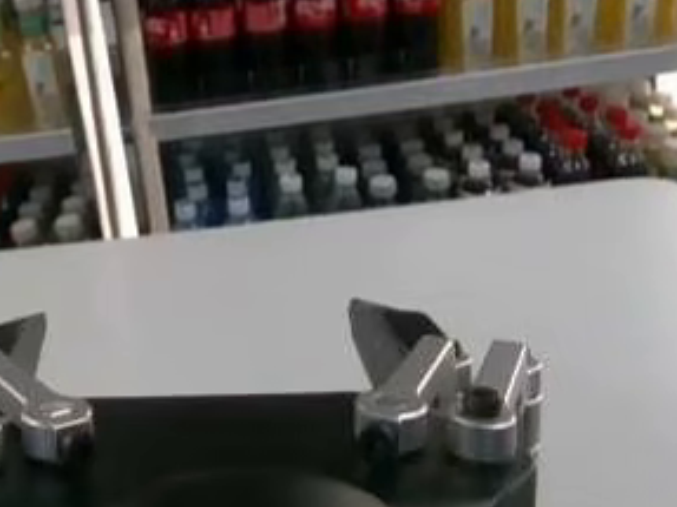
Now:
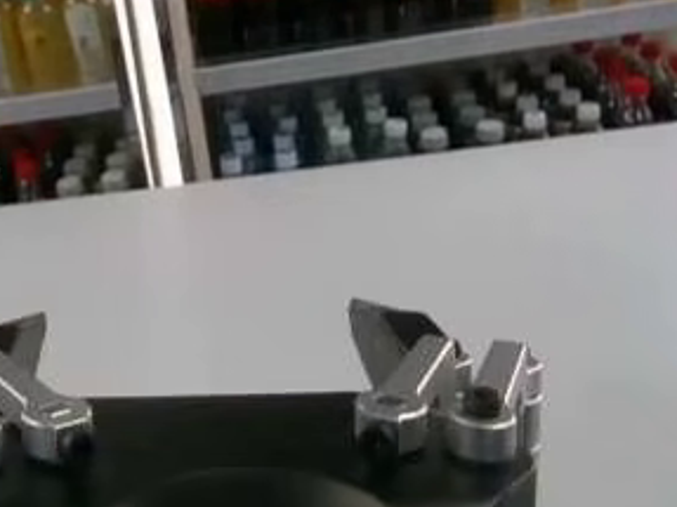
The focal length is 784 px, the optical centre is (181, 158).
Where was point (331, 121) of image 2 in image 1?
[283, 168]
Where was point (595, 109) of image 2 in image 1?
[537, 160]
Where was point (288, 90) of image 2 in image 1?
[243, 137]
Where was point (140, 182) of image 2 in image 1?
[95, 227]
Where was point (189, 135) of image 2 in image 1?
[144, 180]
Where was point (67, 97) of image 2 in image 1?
[23, 142]
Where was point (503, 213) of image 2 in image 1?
[433, 270]
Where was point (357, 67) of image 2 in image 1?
[310, 115]
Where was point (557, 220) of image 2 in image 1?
[484, 278]
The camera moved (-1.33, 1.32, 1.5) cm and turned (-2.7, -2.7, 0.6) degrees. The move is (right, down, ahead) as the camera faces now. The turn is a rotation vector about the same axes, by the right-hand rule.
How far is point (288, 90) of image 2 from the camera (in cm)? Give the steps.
Match in image 1: (243, 137)
Lens distortion: small
Without the rotation = (243, 137) rotated by (2.7, 2.7, -0.6) degrees = (280, 99)
Parallax in y = 99 − 90 = 9 px, too small to triangulate
Depth ≈ 135.2 cm
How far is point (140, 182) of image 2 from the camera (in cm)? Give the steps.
Match in image 1: (95, 227)
Lens distortion: small
Without the rotation = (95, 227) rotated by (2.7, 2.7, -0.6) degrees = (133, 190)
Parallax in y = 190 − 182 = 8 px, too small to triangulate
Depth ≈ 107.3 cm
